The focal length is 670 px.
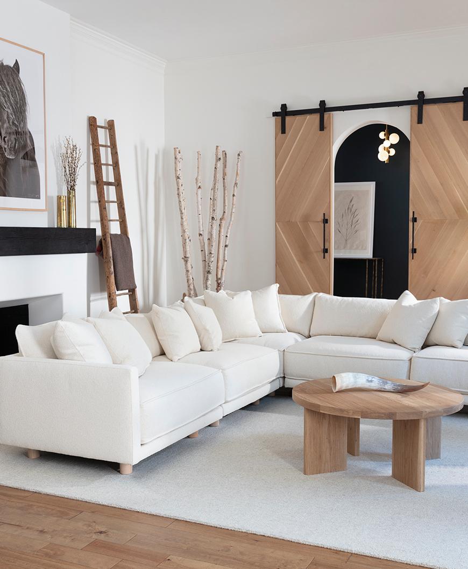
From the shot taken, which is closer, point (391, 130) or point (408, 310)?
point (408, 310)

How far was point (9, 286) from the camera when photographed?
509 cm

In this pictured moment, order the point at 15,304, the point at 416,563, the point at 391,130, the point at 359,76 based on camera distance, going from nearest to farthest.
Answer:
the point at 416,563, the point at 15,304, the point at 359,76, the point at 391,130

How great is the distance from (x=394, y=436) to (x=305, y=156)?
4094 mm

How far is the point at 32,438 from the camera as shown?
378 cm

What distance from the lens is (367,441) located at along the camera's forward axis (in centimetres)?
423

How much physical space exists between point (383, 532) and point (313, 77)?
522 cm

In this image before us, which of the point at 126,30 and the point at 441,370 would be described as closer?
the point at 441,370

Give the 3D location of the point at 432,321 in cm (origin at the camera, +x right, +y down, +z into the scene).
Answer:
(154, 29, 514)

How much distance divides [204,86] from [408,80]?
2.27 metres

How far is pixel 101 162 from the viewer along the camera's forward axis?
6609 millimetres

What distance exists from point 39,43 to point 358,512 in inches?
176

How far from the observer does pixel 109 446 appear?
140 inches

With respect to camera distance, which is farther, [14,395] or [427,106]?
[427,106]

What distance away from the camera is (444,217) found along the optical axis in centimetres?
655

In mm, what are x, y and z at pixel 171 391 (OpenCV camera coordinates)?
(-356, 615, 3812)

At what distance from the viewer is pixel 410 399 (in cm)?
362

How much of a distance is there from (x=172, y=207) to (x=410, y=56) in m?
3.05

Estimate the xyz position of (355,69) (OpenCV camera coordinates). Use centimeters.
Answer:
(125, -220, 680)

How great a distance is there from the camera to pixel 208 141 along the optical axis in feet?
24.8

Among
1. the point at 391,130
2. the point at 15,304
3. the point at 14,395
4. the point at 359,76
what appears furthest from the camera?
the point at 391,130

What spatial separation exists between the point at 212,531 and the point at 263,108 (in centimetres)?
527

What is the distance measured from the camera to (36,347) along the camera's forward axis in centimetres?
388
